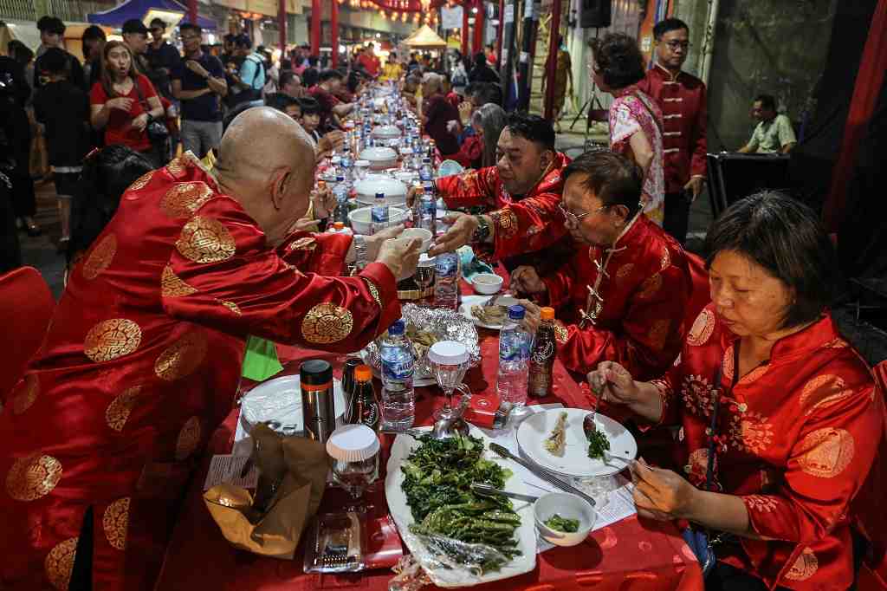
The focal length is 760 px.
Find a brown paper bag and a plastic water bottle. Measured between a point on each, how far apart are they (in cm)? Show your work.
Brown paper bag: pixel (280, 503), depth: about 120.4 cm
Plastic water bottle: pixel (398, 379), depth: about 150.8 cm
Difference in the image plane: about 23.6 cm
Depth difference = 150.8 - 120.4 = 30.4 cm
Total distance = sqrt(difference in the image plane^2 + depth difference^2) = sqrt(23.6^2 + 30.4^2) = 38.5 cm
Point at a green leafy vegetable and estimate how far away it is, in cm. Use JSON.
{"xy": [457, 501], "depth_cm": 127.7}
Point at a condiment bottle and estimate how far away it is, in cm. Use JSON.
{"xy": [543, 356], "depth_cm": 164.8}
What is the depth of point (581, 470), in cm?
139.4
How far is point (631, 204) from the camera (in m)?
2.023
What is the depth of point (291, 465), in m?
1.260
